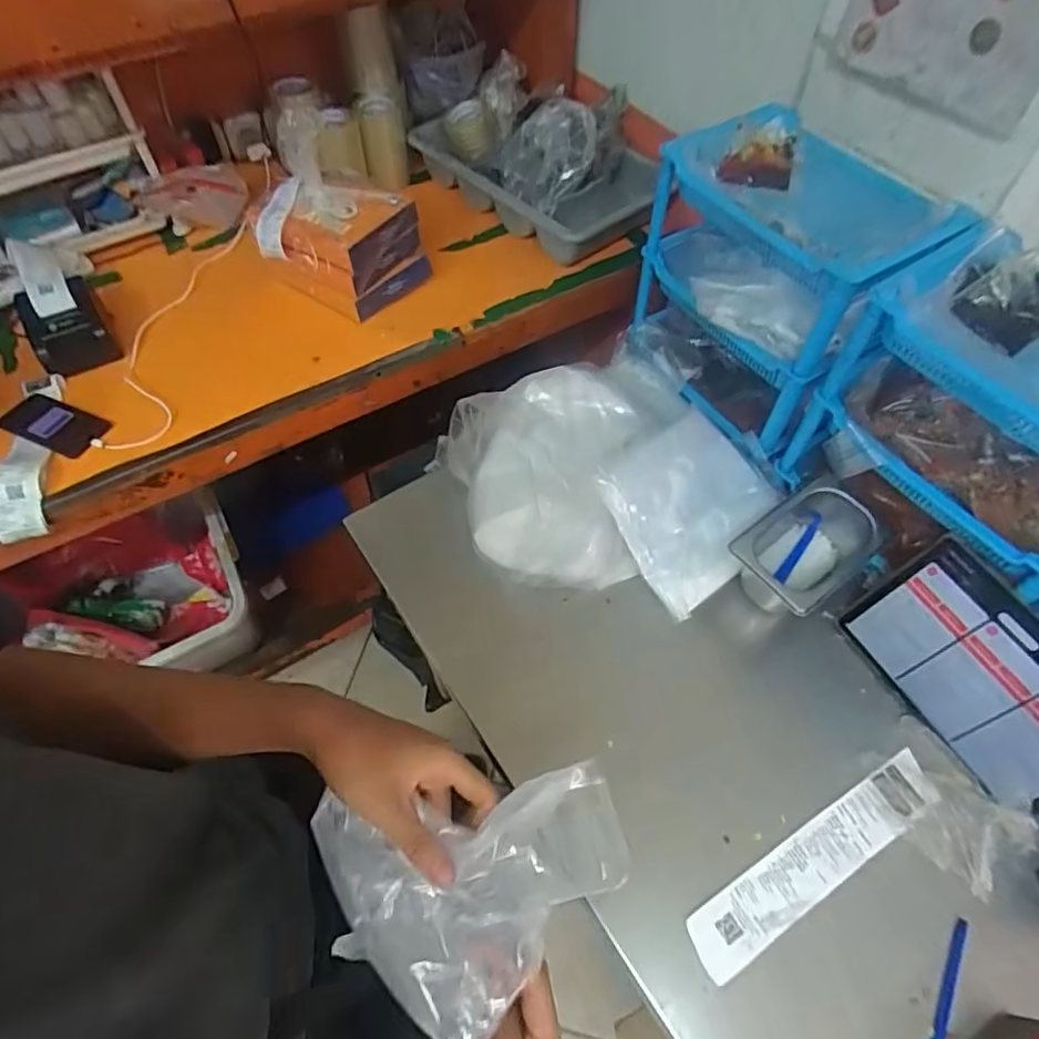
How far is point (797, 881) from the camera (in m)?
0.618
